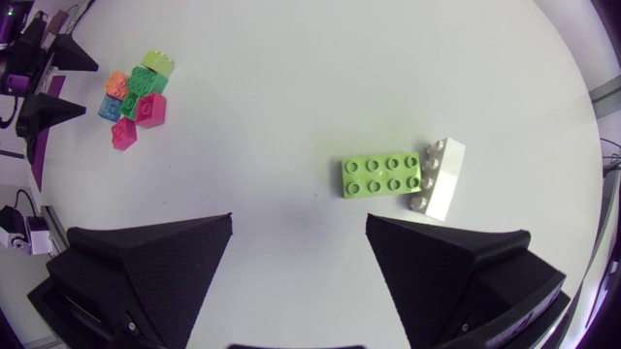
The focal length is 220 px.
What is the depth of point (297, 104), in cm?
19.2
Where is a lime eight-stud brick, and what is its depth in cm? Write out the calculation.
Location: (378, 174)
Opposite edges: (379, 155), (382, 194)
Size in pixels = √((382 - 379)² + (194 - 155)²) = 39 px
True size ≈ 2.9 cm
Distance = focal length × true size / size in pixels = 220 × 2.9 / 39 = 16.4 cm
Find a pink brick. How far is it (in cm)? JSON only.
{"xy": [151, 103], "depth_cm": 19.9}
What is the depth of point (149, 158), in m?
0.207
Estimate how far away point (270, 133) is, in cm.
19.1
